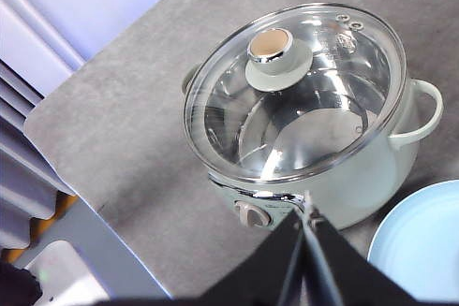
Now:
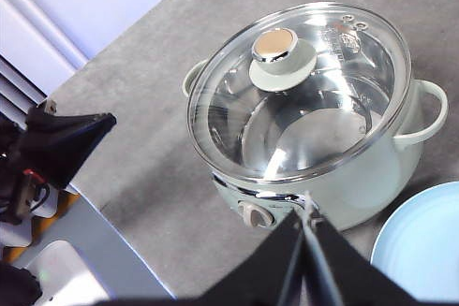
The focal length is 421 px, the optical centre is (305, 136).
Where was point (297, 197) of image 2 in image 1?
[293, 197]
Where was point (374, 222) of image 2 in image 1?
[370, 221]
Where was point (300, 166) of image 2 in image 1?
[296, 165]
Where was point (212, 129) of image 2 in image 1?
[208, 130]
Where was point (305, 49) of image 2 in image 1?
[301, 49]
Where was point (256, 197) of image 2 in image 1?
[253, 197]
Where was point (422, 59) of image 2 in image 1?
[418, 59]
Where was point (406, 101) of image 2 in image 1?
[401, 101]
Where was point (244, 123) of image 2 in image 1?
[240, 123]
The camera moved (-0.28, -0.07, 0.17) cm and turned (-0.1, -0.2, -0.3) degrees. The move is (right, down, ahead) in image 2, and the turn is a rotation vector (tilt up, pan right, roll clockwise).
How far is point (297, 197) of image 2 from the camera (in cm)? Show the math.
In image 1: (293, 197)
Lens distortion: small
Without the rotation = (293, 197) rotated by (0.1, 0.2, 0.3) degrees = (294, 196)
Shift in x = 294 - 297 = -3 px, too small to triangulate
Depth: about 38.7 cm
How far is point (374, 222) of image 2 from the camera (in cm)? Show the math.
In image 1: (370, 221)
Lens distortion: small
Without the rotation = (370, 221) rotated by (0.1, 0.2, 0.3) degrees = (371, 221)
Shift in x = 371 - 374 = -3 px, too small to triangulate
Depth: about 46.8 cm
